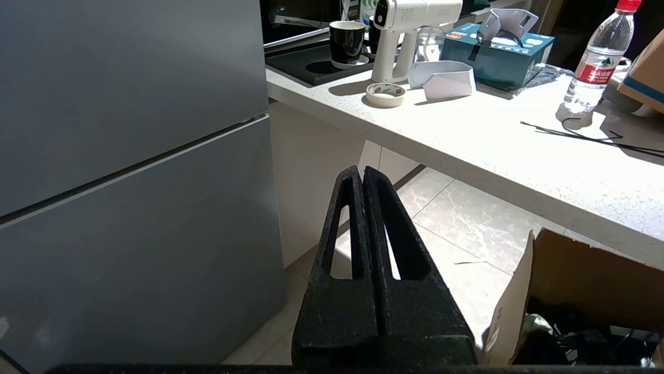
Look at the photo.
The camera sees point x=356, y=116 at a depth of 627 mm.
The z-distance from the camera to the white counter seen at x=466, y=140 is 566 mm.
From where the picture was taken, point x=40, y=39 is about 412 mm away.
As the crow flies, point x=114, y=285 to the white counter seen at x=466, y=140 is 701 mm.
